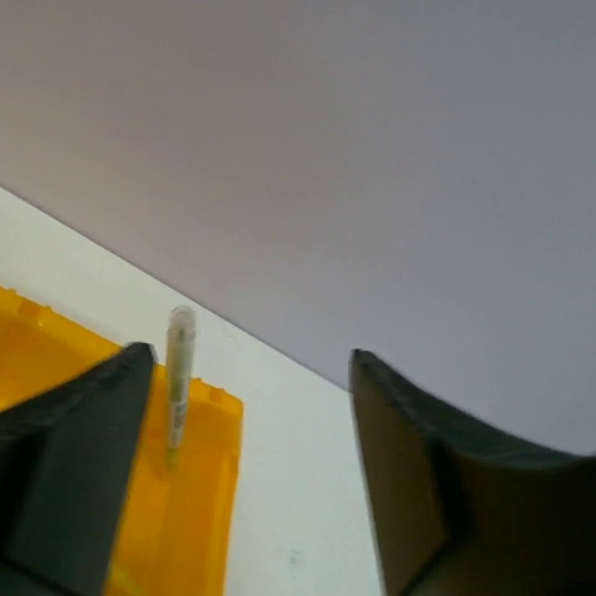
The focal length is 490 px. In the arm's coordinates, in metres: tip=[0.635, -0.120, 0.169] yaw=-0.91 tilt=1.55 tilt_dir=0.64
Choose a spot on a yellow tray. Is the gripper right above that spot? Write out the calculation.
Yellow tray: at (195, 526)
Going straight down, the gripper lands at: (41, 473)
Offset right in the image ≈ 0.073 m
Offset up in the image ≈ -0.015 m
Image right, in the arm's axes = (cos(yaw), sin(yaw)) = (cos(-0.91), sin(-0.91)) = (0.614, -0.790)
Image up, in the arm's axes = (-sin(yaw), cos(yaw)) = (0.790, 0.614)
Move = offset right × image right + offset up × image up = 0.073 × (0.614, -0.790) + (-0.015) × (0.790, 0.614) = (0.033, -0.067) m
New position = tip + move = (0.635, -0.120) + (0.033, -0.067) = (0.668, -0.187) m
Length of the move = √(0.033² + (-0.067)²) = 0.075 m
Lined up (within 0.02 m)? 0.075 ≥ 0.02, so no
